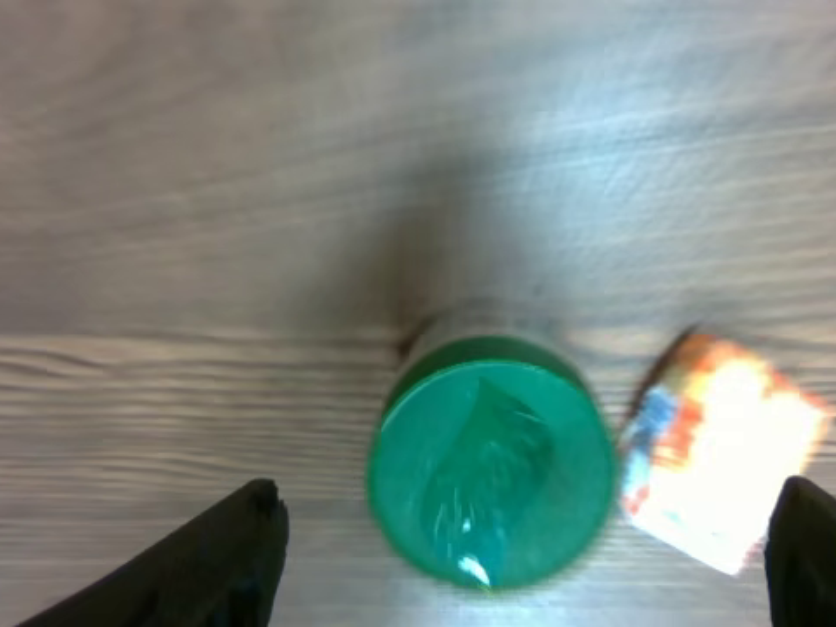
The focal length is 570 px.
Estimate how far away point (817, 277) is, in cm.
22.0
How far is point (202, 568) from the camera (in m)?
0.068
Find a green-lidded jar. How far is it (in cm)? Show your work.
Position in the image: (490, 479)
Endpoints: (384, 420), (614, 490)
Span in pixels = √((614 - 384)² + (490 - 420)²) = 240 px
Physical span ≈ 6.0 cm
Depth = focal length × physical span / span in pixels = 570 × 6.0 / 240 = 14.2 cm
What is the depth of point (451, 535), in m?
0.142
